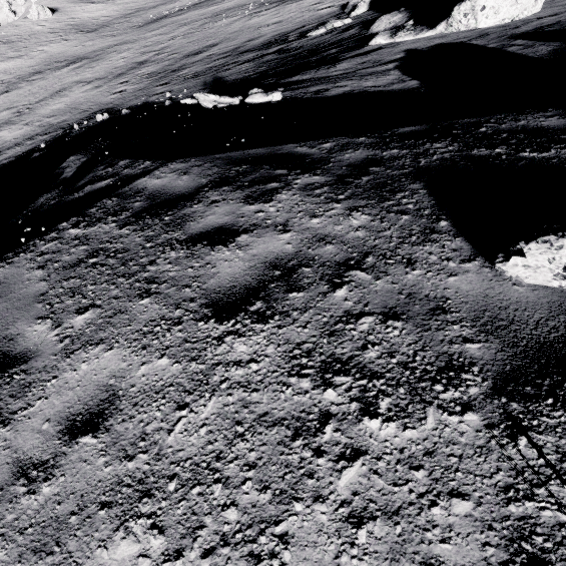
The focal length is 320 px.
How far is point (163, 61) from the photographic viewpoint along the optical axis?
2896cm

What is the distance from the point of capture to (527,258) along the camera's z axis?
8.19 ft

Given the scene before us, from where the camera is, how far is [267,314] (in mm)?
2641

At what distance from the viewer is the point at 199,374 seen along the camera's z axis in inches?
93.0

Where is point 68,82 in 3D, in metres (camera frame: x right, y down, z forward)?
(-22.99, -21.50, 32.36)

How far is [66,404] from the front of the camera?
2345 millimetres

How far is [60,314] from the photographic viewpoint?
2959mm

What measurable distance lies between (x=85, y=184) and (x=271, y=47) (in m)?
22.0

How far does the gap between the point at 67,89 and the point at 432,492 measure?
42.1 m

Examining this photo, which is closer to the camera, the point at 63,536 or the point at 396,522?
the point at 396,522

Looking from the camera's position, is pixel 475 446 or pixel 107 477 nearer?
pixel 475 446

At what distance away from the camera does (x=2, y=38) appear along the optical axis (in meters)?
52.3

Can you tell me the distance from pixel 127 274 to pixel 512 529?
11.0 feet

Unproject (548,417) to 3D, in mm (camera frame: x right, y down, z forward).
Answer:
(1491, 751, 1916)

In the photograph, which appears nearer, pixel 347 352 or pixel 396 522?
pixel 396 522

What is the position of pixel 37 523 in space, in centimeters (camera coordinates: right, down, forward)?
(-144, 140, 188)

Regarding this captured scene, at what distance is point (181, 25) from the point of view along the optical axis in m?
39.1

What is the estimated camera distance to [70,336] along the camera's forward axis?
276 centimetres

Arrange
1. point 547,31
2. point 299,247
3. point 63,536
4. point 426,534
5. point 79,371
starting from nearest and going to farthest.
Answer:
point 426,534 < point 63,536 < point 79,371 < point 299,247 < point 547,31

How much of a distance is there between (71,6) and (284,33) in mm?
70947

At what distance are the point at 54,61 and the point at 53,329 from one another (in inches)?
2276

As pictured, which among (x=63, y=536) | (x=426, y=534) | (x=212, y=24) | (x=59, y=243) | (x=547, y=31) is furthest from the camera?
(x=212, y=24)

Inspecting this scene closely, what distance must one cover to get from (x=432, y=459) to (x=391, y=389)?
1.37 ft
